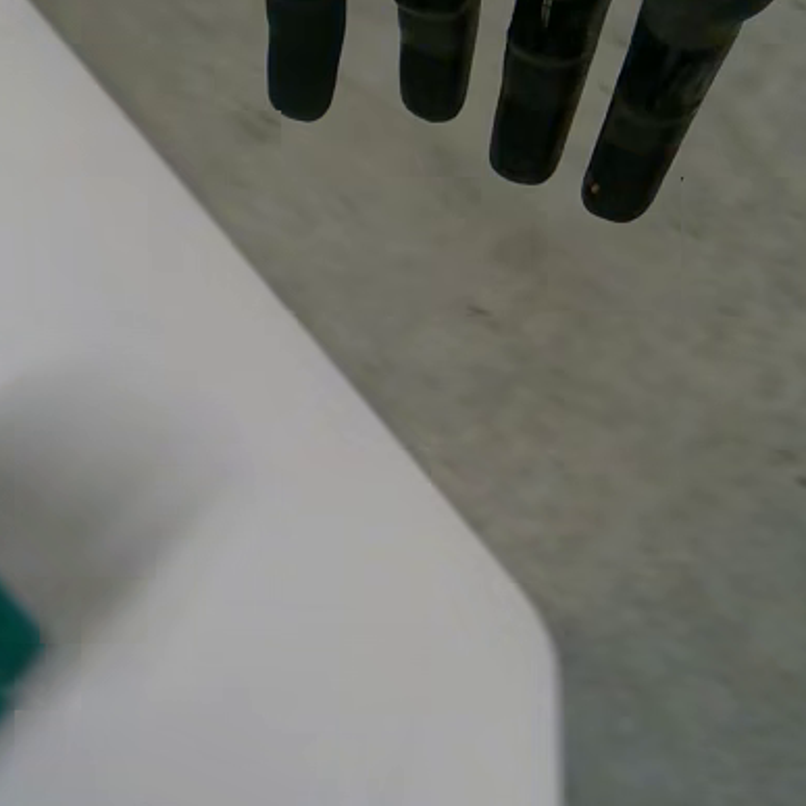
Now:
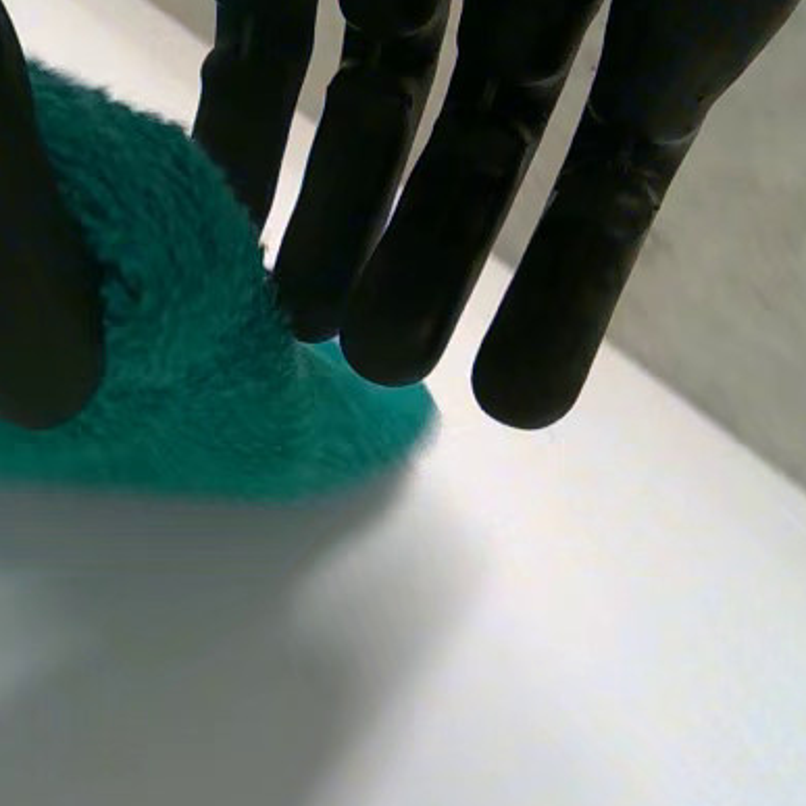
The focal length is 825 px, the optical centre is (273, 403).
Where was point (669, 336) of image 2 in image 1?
[262, 216]
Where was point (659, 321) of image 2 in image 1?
[255, 200]
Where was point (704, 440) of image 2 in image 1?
[263, 323]
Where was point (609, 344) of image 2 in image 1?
[208, 213]
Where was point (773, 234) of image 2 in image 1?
[362, 137]
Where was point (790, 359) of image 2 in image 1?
[356, 258]
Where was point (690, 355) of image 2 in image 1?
[276, 238]
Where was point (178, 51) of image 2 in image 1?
out of view
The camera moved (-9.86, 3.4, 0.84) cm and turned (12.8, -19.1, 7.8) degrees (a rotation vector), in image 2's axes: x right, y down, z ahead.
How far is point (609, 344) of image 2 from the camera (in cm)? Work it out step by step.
Same point in image 1: (208, 213)
Lens distortion: small
With the camera's turn undone = (208, 213) rotated by (-12.8, 19.1, -7.8) degrees = (473, 391)
Disparity in x = 473 - 609 = -136 px
Pixels from centre = 473 - 273 = 200 px
Depth = (focal length × move right - pixels from centre × move ahead) / disparity = (825 × (-9.86) - 200 × 0.84) / (-136) = (-8134.5 - 168) / (-136) = -8302.5 / (-136) = 61.0 cm
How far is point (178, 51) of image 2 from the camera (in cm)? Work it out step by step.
Same point in image 1: out of view, so can't triangulate
Depth ≈ 67.5 cm
